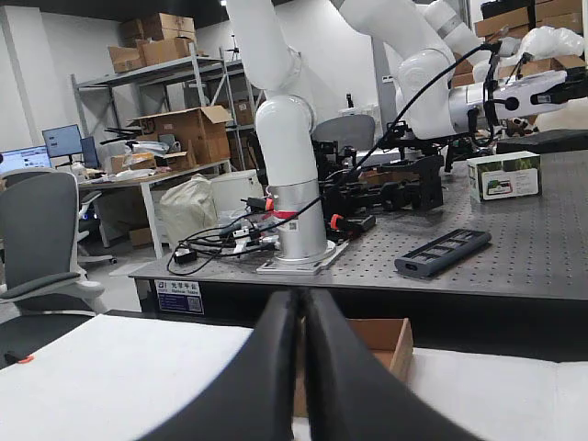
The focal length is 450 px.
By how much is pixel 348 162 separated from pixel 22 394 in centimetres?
104.3

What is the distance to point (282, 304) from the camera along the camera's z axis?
10.5cm

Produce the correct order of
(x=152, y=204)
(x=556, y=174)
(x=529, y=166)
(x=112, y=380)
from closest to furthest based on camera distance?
(x=112, y=380) < (x=529, y=166) < (x=556, y=174) < (x=152, y=204)

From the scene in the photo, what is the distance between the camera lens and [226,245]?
102.0cm

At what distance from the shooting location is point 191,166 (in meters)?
4.191

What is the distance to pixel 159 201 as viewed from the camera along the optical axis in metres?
3.888

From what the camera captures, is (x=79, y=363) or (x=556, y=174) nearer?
(x=79, y=363)

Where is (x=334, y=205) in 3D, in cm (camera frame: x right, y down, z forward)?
(9.0, 0.9, 117.0)

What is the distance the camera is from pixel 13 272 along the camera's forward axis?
5.753ft

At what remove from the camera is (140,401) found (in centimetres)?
61.3

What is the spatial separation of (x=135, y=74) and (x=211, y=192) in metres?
1.993

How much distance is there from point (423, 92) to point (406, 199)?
1.535 ft

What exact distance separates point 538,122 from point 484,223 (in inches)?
69.63

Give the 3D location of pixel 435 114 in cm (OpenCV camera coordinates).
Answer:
(23.6, -15.2, 78.5)

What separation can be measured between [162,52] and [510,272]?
15.475 ft

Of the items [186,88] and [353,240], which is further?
[186,88]

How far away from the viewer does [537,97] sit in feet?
2.280

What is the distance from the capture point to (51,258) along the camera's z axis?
5.535 ft

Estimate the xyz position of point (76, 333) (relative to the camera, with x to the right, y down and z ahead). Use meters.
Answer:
(-0.428, 0.251, 0.868)

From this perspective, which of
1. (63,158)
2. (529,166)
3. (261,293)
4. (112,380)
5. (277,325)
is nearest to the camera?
(277,325)

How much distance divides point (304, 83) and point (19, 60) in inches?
202.20

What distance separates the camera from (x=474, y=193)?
1.183m

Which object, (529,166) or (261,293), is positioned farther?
(529,166)
